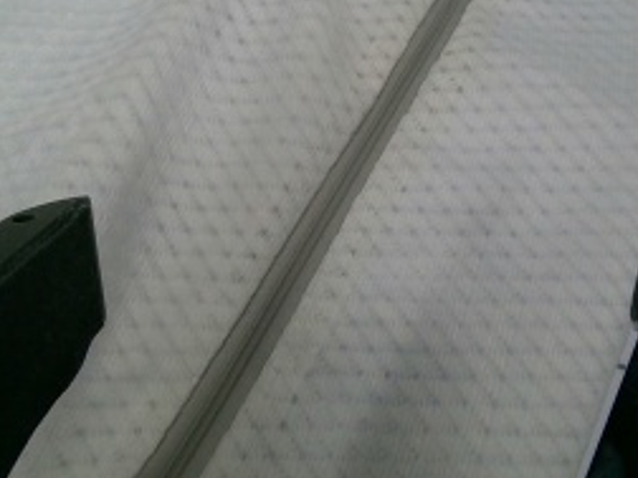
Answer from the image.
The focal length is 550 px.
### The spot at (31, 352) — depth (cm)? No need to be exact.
approximately 7cm

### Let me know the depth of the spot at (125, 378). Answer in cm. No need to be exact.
approximately 13cm

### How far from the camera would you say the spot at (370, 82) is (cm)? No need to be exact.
approximately 16cm

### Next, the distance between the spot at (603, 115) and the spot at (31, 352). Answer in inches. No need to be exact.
approximately 6in

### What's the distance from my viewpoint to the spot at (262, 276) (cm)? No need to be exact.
approximately 14cm

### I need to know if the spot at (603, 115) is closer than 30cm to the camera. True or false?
true

